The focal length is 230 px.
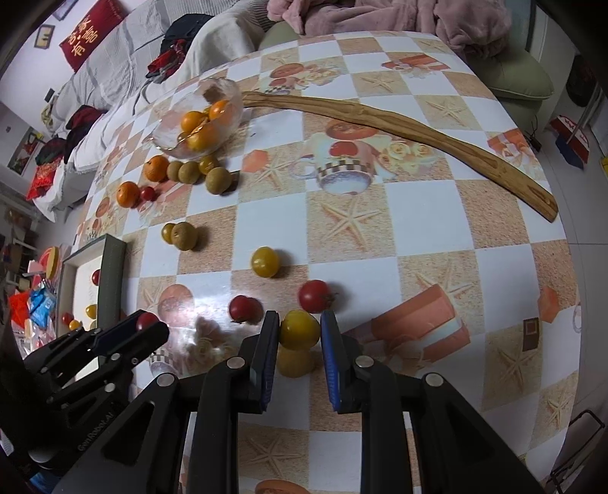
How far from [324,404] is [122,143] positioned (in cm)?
60.4

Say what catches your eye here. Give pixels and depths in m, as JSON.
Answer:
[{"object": "yellow cherry tomato", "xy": [300, 331], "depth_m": 0.107}, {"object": "yellowish fruit", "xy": [294, 363], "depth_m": 0.141}]

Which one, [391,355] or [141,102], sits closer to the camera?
[391,355]

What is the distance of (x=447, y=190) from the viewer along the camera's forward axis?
0.526 feet

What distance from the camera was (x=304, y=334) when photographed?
10.7 cm

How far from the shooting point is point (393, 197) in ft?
0.565

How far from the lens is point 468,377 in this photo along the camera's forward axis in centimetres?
11.9

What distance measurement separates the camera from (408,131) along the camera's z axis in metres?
0.174

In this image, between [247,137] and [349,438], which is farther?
[247,137]

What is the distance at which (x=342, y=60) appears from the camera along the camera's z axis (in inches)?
9.57

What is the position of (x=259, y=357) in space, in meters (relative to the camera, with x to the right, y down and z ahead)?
(-0.014, 0.035, 0.078)

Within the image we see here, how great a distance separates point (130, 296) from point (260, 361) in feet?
0.783

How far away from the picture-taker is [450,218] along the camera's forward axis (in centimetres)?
15.4

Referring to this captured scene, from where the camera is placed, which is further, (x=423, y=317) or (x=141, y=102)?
(x=141, y=102)

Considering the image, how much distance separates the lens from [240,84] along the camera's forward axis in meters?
0.288

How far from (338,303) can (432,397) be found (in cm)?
11.0

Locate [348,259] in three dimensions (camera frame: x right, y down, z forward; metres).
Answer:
(0.037, 0.000, 0.169)

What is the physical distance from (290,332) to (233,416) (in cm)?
5.7
